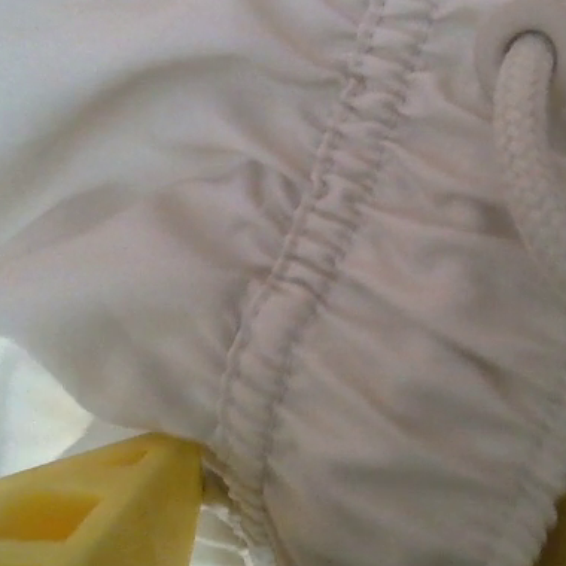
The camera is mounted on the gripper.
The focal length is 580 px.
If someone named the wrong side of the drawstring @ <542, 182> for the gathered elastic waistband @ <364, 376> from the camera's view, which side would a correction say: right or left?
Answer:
left
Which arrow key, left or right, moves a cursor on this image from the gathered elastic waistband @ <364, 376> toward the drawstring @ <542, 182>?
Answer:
right
